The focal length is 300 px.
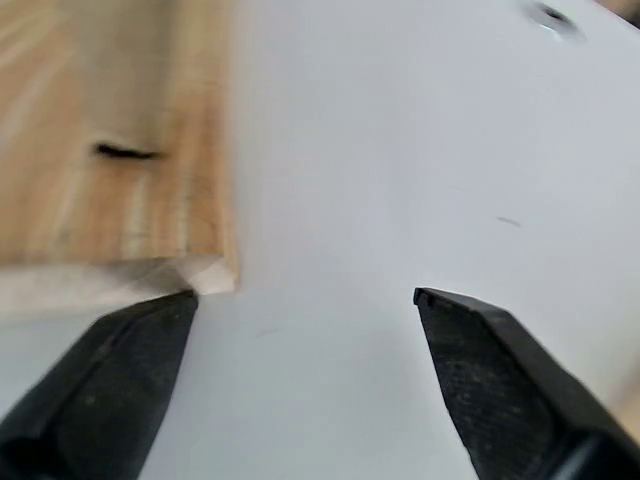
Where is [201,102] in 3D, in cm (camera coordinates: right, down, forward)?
(-4.0, -5.7, 10.6)

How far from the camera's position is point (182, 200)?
8.8cm

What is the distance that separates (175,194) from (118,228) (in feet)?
0.06

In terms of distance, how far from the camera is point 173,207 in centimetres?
8.6

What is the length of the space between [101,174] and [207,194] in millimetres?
31

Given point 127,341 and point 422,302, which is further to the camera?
point 422,302

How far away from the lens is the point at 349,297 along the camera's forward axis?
4.32 inches

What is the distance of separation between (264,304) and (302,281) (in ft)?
0.05

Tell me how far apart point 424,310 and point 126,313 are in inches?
3.12

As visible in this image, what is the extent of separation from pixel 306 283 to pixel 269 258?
0.02 metres

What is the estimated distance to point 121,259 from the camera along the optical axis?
80mm

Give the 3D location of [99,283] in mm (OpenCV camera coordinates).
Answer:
(-62, 5, 87)

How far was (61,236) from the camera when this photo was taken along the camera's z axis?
0.260 ft

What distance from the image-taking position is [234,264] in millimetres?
105

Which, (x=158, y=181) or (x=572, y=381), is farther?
(x=158, y=181)

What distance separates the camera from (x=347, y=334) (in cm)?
10.4

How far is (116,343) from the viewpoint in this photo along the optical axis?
6.2cm

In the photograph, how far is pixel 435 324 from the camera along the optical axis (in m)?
0.09

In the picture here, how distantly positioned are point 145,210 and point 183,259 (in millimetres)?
18

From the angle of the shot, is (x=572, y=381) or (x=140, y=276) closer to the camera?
(x=572, y=381)

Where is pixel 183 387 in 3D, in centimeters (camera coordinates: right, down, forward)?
(-4.0, 3.7, 9.2)
